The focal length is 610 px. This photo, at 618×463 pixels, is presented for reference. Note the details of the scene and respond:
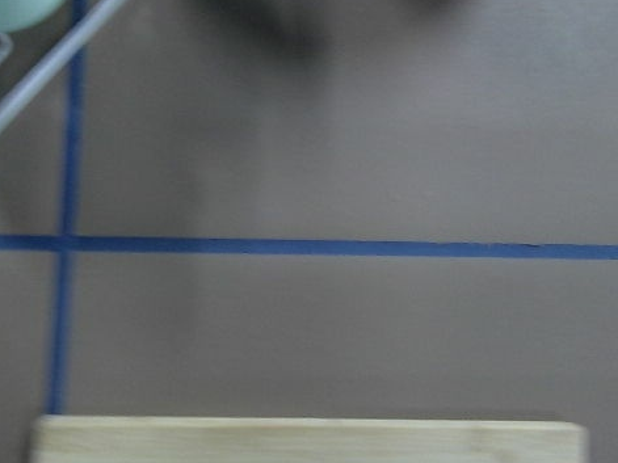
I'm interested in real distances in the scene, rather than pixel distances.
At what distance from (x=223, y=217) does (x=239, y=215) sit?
0.010 metres

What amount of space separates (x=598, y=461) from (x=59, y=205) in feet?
1.250

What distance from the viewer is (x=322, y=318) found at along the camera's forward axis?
38.8 centimetres

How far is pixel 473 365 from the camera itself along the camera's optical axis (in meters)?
0.395

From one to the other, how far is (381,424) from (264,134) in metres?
0.197

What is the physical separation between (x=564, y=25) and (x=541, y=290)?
0.182 metres

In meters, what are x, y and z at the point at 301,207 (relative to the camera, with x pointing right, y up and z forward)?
(-0.005, 0.015, 0.394)

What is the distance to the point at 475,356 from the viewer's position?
1.299ft

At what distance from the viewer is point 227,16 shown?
1.323 feet

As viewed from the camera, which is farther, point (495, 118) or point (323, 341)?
point (495, 118)

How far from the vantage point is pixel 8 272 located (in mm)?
370

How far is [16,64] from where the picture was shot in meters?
0.383

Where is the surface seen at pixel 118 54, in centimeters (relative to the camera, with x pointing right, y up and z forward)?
(-12.3, 11.4, 39.3)

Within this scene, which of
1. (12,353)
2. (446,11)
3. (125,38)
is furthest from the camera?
(446,11)

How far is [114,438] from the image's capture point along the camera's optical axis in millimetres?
352

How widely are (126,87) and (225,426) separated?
22.2cm

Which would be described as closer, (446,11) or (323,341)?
(323,341)

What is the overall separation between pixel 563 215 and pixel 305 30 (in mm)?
210

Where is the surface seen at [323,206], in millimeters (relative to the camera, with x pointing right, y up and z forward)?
(9, 16, 396)

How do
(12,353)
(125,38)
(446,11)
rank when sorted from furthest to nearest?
(446,11) > (125,38) > (12,353)

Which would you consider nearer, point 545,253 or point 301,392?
point 301,392

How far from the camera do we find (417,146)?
1.335ft

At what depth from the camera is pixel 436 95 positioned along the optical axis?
41.2 cm
